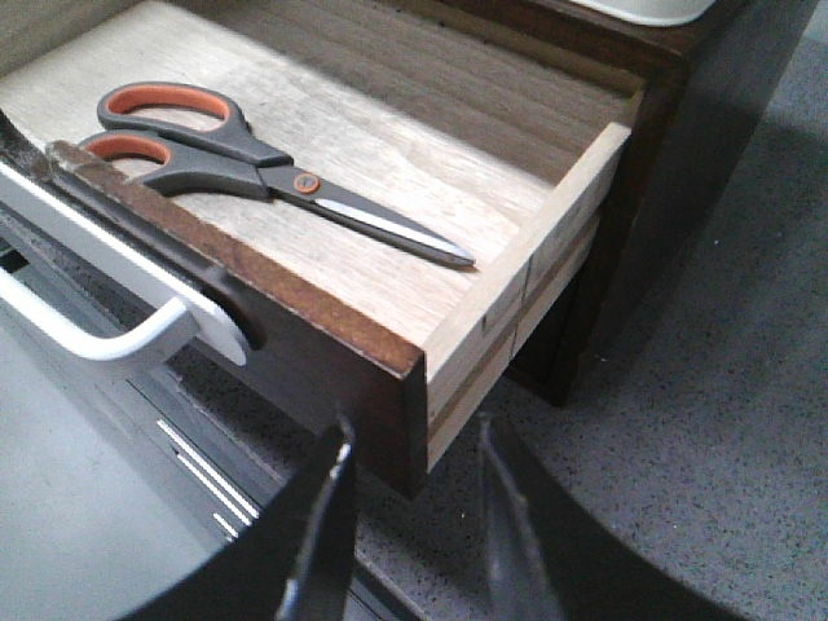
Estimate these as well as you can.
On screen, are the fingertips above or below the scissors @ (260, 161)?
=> In the picture, the fingertips are below the scissors @ (260, 161).
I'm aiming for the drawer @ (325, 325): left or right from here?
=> Confirmed: left.
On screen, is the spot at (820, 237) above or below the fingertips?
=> The spot at (820, 237) appears above the fingertips in the frame.
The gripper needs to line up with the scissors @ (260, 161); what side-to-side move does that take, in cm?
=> Best guess: 6.7 cm to the left.
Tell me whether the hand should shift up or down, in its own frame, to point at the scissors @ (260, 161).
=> Shift up.
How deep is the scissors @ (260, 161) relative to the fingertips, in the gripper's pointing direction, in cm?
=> It's 18.2 cm.
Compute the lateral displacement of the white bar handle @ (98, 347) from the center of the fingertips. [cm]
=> It's 9.0 cm to the left.
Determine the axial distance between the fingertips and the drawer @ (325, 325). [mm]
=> Close to 44 mm.
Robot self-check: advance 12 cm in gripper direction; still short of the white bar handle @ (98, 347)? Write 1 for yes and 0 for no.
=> 0
